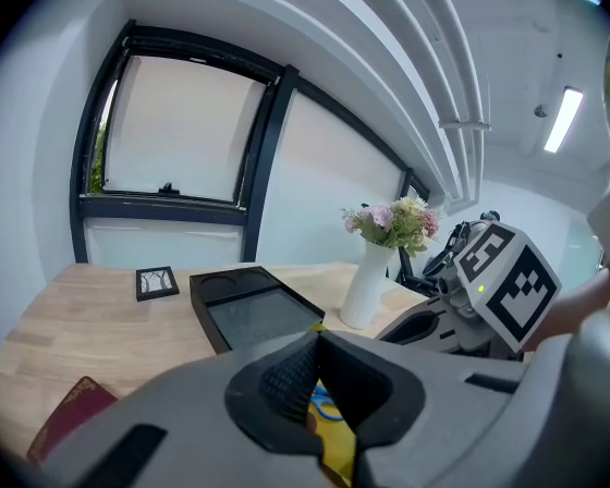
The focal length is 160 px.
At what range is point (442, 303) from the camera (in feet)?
0.459

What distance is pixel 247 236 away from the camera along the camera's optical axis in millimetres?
884

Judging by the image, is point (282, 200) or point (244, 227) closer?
point (244, 227)

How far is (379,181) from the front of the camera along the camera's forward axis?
5.030 feet

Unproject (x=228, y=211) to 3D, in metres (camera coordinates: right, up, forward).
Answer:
(-0.404, 0.171, 0.826)

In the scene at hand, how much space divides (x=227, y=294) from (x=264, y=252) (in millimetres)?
747

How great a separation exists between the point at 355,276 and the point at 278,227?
29.31 inches

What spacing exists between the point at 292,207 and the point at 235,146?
51.5 centimetres

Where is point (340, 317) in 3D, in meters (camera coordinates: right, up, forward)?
(0.101, -0.213, 0.442)

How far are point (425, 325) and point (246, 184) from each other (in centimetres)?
93.0

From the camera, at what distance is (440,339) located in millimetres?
105

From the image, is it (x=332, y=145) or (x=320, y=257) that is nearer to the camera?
(x=332, y=145)

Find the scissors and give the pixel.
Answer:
[330, 406]

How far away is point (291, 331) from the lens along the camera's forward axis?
28.0 cm

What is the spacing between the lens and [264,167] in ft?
2.680

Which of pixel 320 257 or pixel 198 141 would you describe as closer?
pixel 198 141

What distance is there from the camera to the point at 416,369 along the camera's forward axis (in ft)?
0.160

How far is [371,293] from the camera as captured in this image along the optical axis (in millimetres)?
390
